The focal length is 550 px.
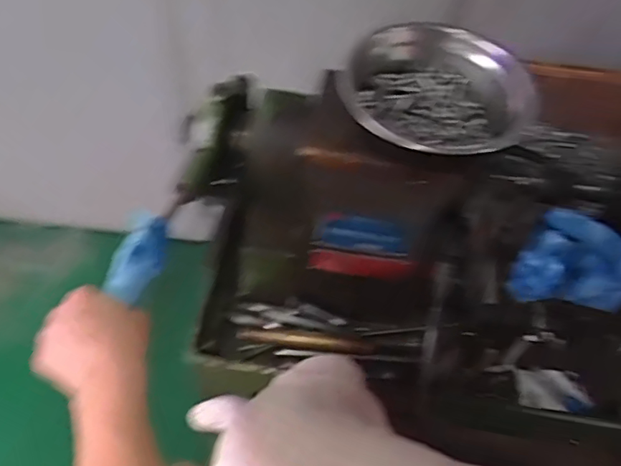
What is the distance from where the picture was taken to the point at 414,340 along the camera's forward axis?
0.704 meters

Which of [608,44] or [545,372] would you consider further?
[608,44]

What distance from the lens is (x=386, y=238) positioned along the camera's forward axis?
0.601m

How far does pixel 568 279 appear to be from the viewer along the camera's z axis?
50.2cm

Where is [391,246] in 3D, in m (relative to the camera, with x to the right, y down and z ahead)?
(0.090, 0.015, 0.607)

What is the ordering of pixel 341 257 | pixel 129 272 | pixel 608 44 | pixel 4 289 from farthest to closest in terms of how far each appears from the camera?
pixel 4 289 → pixel 608 44 → pixel 341 257 → pixel 129 272

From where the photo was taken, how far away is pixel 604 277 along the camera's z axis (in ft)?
1.673

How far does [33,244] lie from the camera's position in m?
1.487

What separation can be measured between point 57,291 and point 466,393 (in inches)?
46.00

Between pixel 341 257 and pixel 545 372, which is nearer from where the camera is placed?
pixel 341 257

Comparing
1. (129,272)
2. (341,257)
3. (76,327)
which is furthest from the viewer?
(341,257)

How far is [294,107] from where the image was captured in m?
0.559

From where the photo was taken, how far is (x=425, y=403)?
2.170ft

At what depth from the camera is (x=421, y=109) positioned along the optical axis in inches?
20.81

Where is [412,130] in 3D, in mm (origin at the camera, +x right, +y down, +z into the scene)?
(94, -95, 510)

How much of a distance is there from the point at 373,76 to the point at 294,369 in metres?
0.301

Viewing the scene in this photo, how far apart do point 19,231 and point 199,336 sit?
1058 millimetres

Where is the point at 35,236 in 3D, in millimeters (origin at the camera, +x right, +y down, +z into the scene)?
(-743, 11, 1491)

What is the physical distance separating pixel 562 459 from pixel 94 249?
46.82 inches

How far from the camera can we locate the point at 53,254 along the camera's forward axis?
147.7 cm

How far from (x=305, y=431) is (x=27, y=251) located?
1314 millimetres

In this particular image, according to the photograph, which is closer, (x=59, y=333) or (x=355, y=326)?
(x=59, y=333)

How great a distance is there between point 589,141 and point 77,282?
4.072ft
